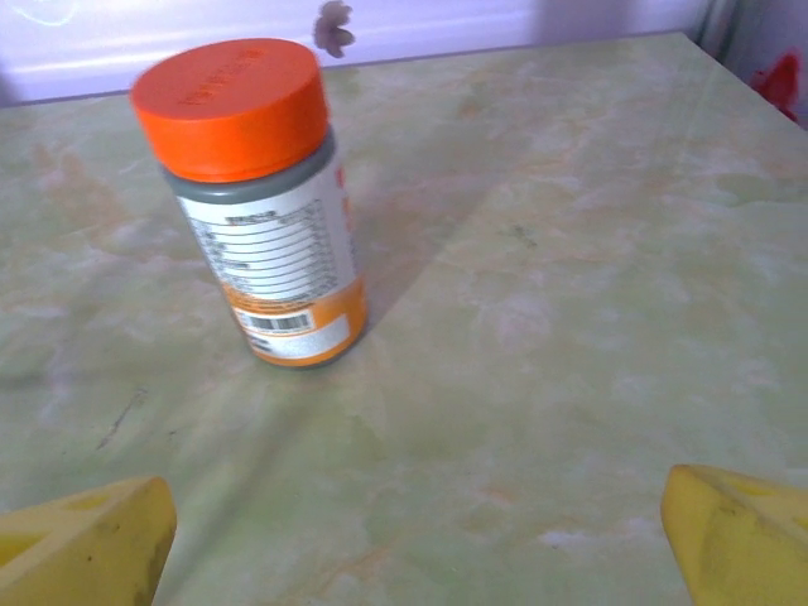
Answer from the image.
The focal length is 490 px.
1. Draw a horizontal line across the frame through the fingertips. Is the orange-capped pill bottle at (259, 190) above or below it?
above
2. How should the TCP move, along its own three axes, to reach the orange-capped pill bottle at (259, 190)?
left by 4.2 cm, up by 4.4 cm, forward by 6.5 cm
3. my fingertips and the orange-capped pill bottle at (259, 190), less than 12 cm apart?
yes
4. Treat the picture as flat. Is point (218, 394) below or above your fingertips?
above
